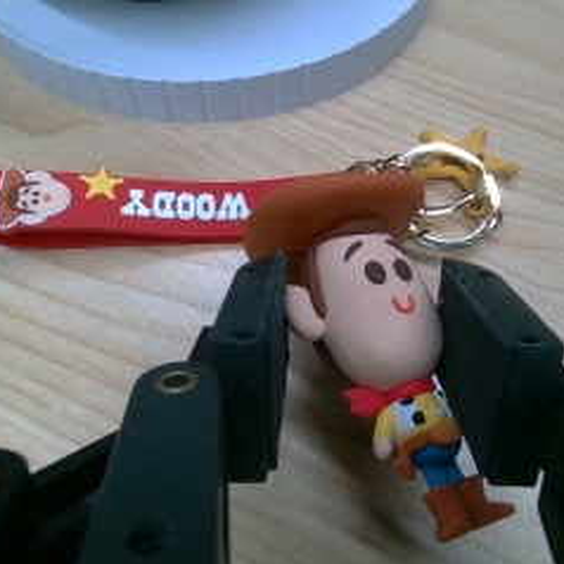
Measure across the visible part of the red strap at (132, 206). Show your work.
True span: about 1.6 cm
Edge pixels: (132, 178), (133, 242)
Span in the image = sqrt((133 - 132)^2 + (242 - 178)^2) = 64 px
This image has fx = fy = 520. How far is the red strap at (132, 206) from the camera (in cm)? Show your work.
Distance = focal length * true span / span in the image = 520 * 1.6 / 64 = 13.0 cm
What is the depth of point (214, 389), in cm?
6.7
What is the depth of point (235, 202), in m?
0.136
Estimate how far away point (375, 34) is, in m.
0.158
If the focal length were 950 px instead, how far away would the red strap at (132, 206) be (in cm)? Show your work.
Distance = focal length * true span / span in the image = 950 * 1.6 / 64 = 23.8 cm
